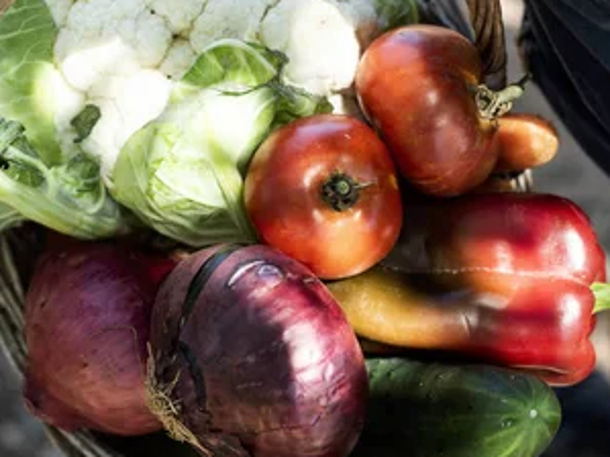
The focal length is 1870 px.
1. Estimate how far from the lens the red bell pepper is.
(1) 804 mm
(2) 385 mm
1
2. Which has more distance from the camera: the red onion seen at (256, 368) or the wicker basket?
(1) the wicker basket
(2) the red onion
1
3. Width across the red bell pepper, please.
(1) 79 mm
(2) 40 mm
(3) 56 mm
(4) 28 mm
1
